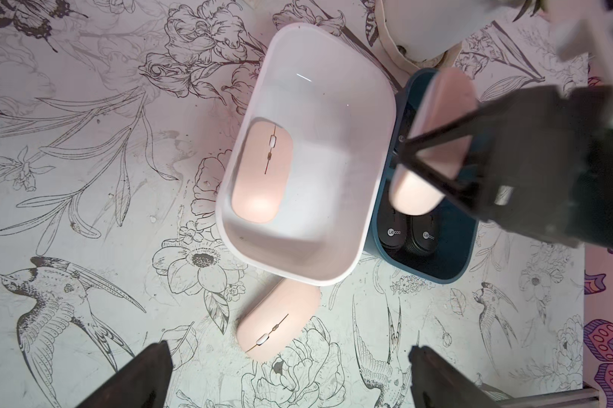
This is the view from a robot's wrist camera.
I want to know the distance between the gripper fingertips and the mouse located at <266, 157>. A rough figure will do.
Approximately 22 cm.
